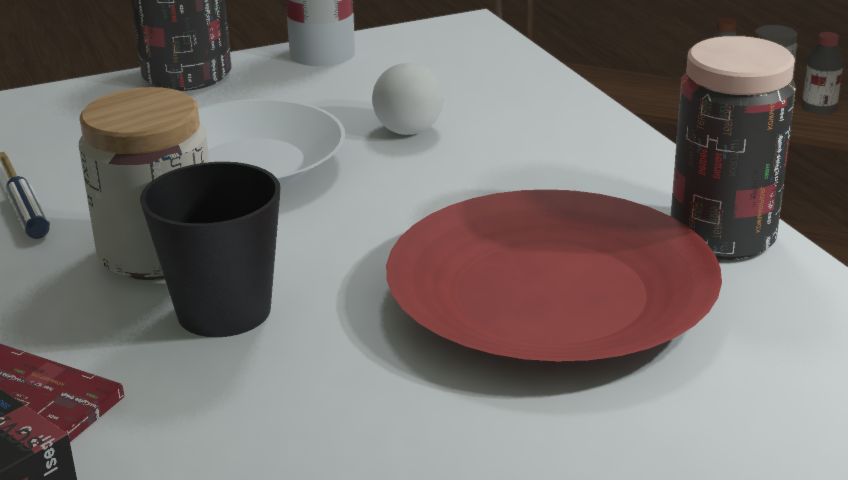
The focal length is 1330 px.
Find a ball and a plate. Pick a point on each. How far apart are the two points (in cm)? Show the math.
Ball: pixel (407, 98), depth ≈ 102.9 cm
Plate: pixel (553, 275), depth ≈ 86.4 cm
Offset in the image plane ≈ 16.4 cm
Depth offset = 102.9 - 86.4 = 16.5 cm
Total distance = sqrt(offset in the image plane^2 + depth offset^2) = sqrt(16.4^2 + 16.5^2) = 23.3 cm
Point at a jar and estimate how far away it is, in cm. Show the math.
Location: (733, 143)
Opposite edges: (721, 258), (743, 37)
Size in the image = sqrt((743 - 721)^2 + (258 - 37)^2) = 222 px
True size ≈ 14.4 cm
Distance = focal length * true size / size in the image = 1330 * 14.4 / 222 = 86.3 cm
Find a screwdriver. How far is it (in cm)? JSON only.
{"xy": [25, 202], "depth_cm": 94.2}
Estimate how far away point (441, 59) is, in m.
1.204
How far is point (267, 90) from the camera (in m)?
1.151
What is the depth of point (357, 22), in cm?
327.7
